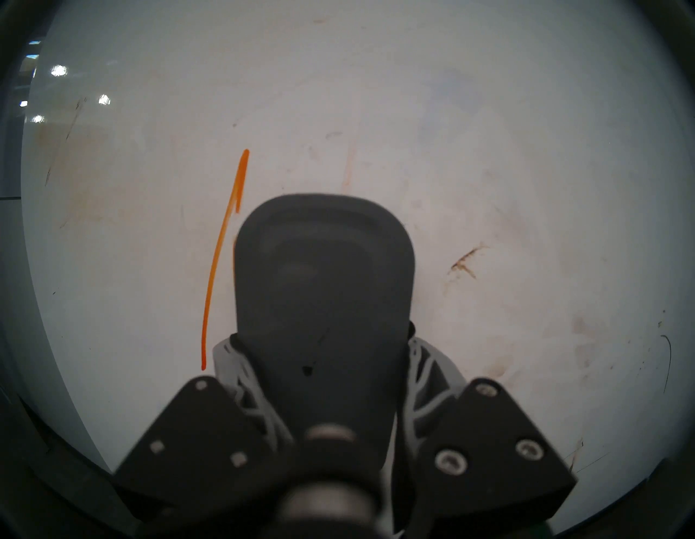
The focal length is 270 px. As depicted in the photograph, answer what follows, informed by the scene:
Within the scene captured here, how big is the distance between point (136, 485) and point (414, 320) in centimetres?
9.8

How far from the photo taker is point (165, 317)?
0.119 meters

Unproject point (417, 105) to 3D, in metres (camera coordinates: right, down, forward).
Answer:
(0.024, -0.052, 0.082)

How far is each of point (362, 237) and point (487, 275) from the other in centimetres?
5.0

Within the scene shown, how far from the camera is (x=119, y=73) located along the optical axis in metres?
0.087

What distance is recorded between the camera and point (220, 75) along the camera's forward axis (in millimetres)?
85

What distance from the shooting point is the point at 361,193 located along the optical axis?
9.2 cm

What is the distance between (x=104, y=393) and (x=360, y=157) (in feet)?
0.711

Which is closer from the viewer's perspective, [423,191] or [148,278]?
[423,191]

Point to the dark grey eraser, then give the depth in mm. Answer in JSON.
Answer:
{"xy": [323, 281], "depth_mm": 86}

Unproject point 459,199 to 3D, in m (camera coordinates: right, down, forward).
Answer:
(0.040, -0.022, 0.089)

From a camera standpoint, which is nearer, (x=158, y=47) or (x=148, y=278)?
(x=158, y=47)

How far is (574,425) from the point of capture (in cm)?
11.0

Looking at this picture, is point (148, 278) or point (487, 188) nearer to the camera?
point (487, 188)

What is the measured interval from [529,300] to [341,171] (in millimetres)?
87

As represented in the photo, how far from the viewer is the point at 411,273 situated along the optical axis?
9.4 cm

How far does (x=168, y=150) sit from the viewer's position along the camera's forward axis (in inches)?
3.75

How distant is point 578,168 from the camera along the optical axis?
7.9 cm
